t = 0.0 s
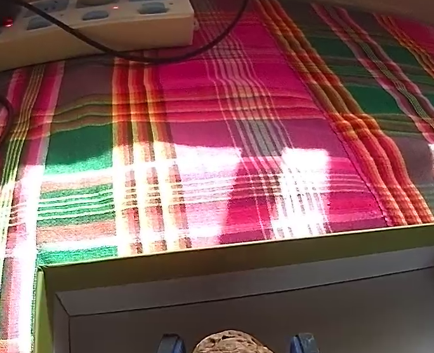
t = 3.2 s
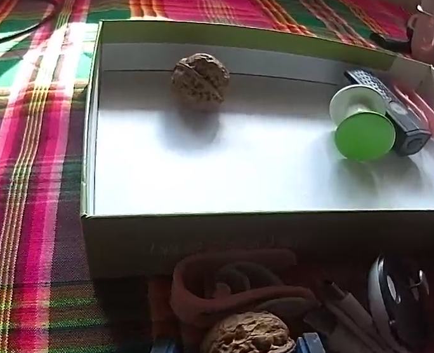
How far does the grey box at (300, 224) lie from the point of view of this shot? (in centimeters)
12.9cm
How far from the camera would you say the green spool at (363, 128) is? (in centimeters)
19.5cm
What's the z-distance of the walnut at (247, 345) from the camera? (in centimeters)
10.5cm
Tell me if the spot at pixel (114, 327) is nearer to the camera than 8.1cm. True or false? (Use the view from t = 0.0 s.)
False
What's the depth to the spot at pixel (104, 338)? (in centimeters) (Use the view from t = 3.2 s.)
12.0cm
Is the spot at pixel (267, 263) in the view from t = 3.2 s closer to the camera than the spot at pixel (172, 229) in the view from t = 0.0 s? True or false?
True
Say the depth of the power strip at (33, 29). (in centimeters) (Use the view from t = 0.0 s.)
24.7cm
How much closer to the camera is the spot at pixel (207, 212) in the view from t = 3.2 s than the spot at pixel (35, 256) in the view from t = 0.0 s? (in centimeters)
3.2cm
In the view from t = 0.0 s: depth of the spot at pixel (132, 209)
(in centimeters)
16.7cm
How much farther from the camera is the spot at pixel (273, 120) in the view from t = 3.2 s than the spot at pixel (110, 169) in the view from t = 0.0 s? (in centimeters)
3.7cm
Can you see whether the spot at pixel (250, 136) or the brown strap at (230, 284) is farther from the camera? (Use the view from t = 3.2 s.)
The spot at pixel (250, 136)
